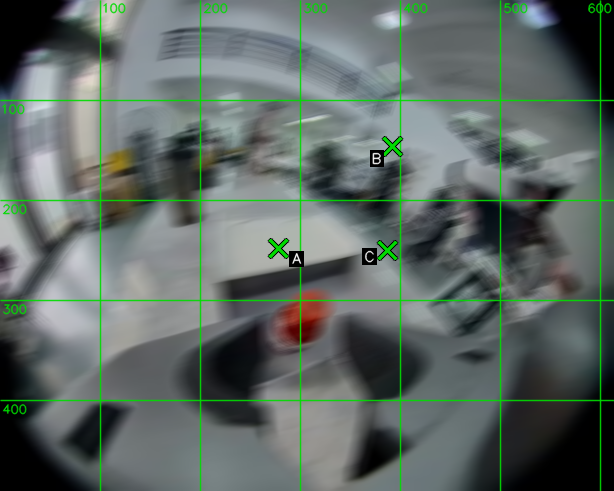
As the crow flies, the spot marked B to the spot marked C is 11.4 feet.
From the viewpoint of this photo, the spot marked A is 0.7 feet away.
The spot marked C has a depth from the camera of 7.1 feet.
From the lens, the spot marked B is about 11.2 feet away.
